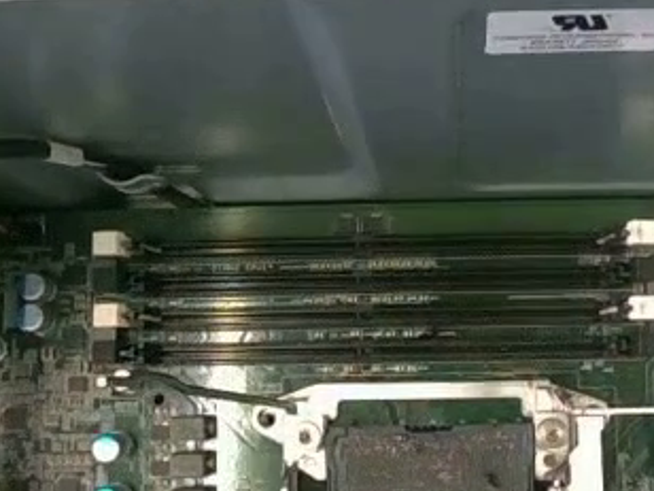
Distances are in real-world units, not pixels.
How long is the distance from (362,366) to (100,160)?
0.089 m

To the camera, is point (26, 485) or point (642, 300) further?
point (26, 485)

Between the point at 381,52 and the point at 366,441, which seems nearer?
the point at 381,52

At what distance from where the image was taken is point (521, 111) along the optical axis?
178mm

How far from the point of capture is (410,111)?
0.179 m

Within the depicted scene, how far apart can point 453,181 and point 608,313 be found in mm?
57

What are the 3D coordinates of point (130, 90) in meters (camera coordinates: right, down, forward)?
(-0.038, -0.030, 0.175)

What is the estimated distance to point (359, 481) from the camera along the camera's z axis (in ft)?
0.770

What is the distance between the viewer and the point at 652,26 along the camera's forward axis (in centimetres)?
13.5

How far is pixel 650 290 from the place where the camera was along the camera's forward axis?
0.727ft

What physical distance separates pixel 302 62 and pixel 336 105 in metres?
0.023

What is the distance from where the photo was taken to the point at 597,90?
6.50 inches

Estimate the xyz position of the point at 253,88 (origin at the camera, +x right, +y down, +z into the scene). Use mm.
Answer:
(-14, -30, 171)

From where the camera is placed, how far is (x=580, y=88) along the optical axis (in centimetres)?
16.4

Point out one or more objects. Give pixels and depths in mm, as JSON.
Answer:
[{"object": "motherboard", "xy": [7, 349], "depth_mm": 259}]

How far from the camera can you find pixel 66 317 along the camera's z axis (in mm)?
258

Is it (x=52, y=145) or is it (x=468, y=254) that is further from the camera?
(x=468, y=254)

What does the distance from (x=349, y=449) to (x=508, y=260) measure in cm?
7.1
